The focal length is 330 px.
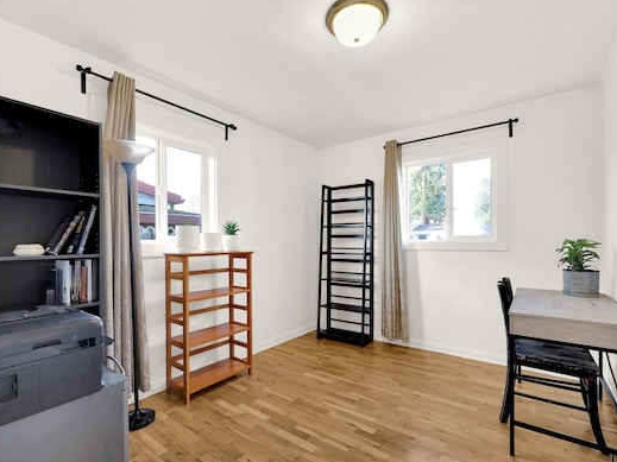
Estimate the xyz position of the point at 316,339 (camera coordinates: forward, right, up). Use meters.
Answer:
(4.02, 0.09, -1.31)

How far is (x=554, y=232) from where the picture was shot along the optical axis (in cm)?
301

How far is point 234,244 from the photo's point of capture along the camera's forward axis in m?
2.93

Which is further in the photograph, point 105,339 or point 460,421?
point 460,421

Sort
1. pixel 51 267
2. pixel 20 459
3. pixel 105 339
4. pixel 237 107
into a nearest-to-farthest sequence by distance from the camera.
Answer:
pixel 20 459, pixel 105 339, pixel 51 267, pixel 237 107

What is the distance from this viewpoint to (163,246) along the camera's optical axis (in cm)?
271

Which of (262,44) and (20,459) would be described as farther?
(262,44)

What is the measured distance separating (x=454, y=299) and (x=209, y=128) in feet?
9.71

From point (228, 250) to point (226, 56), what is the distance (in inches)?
59.2

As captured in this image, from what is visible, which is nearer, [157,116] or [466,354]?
[157,116]

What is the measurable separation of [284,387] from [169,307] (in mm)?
1139

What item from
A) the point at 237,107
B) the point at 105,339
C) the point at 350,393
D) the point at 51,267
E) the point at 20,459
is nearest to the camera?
the point at 20,459

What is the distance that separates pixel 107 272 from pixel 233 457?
1.37m

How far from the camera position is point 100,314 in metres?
2.01

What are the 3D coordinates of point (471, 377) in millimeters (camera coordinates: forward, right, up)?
(2905, 1401, -1266)

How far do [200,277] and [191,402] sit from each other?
1.03m

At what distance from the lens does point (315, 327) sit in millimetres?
4460

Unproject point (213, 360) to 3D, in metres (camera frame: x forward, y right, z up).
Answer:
(3.07, -0.90, -1.22)

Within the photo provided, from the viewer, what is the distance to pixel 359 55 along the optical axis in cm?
235

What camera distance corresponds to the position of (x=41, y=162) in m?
1.99

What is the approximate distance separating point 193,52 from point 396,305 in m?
3.03

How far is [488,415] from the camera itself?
7.52ft

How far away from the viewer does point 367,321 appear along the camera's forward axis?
4.08 m
